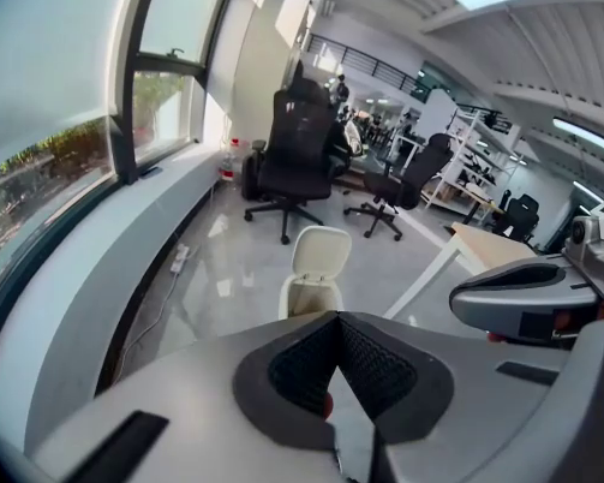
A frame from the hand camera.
(1) Give me the range from the camera to the bin @ (311, 280). (in metres) Leave out the unit.
Solution: 0.7
(2) Give me the range from the camera to the point at (492, 165). (in metres) Leave out the unit.
Solution: 2.2
(3) Give me the range from the camera to the point at (380, 222). (in metres) Leave out the unit.
Solution: 1.9
(4) Give me the range from the camera to the point at (219, 117). (in metres) Leave out the unit.
Solution: 1.4
(5) Give me the range from the camera to the point at (456, 279). (in metres) Leave out the unit.
Solution: 1.4
(6) Give me the range from the camera to the point at (411, 180). (in metres) Leave out the unit.
Solution: 1.5
(7) If you stretched a string from the point at (380, 222) straight to the bin @ (311, 280), how long would it be (metres)? Leave out the unit.
Solution: 1.5
